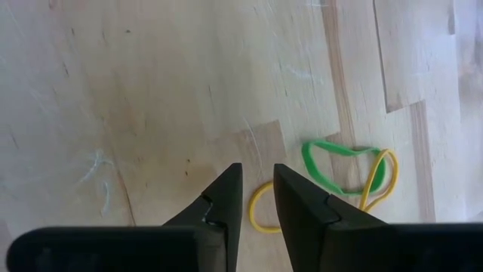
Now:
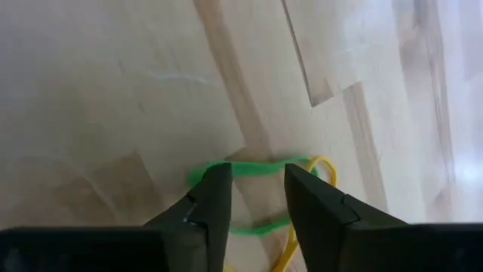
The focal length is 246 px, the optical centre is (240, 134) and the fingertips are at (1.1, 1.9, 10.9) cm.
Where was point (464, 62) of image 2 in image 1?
out of view
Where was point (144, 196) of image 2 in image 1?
[276, 152]
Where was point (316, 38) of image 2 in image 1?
[396, 62]
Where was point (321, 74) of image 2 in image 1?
[396, 89]
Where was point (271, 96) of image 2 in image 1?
[360, 100]
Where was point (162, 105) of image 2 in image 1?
[297, 94]
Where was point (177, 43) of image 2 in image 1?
[311, 56]
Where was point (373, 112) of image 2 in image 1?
[431, 125]
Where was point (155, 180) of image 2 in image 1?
[285, 143]
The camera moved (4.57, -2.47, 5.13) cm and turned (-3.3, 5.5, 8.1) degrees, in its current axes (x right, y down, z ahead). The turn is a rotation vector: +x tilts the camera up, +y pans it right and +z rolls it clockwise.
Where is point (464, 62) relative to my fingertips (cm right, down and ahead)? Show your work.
Same point in image 1: out of view, so can't triangulate
Depth ~ 20.9 cm
Right of the camera ~ 19.2 cm
Down from the camera ~ -6.2 cm
From the fingertips = (right, down, depth) - fingertips = (19.2, -6.2, 20.9) - (1.1, 1.9, 10.9) = (18.1, -8.1, 10.0) cm
Would the fingertips close on that exact spot? no
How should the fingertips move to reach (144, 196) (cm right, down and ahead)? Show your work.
Same point in image 1: (276, 152)
Lens distortion: small
With the camera's turn undone = (276, 152) rotated by (3.3, -5.5, -8.1) degrees = (253, 134)
Shift in x = 253 - 144 = 109 px
Pixels from centre = 253 - 240 = 13 px
Depth = (focal length * move right - pixels from centre * move ahead) / shift = (246 * 4.57 - 13 * 5.13) / 109 = (1124.22 - 66.69) / 109 = 1057.53 / 109 = 9.7 cm
Right of the camera = (x - centre x) * depth / focal length = (144 - 240) * 9.7 / 246 = -3.8 cm
Down from the camera = (y - centre y) * depth / focal length = (196 - 134) * 9.7 / 246 = 2.4 cm
From the fingertips = (right, down, depth) - fingertips = (-3.8, 2.4, 9.7) - (1.1, 1.9, 10.9) = (-4.9, 0.5, -1.2) cm
Would the fingertips close on that exact spot? maybe
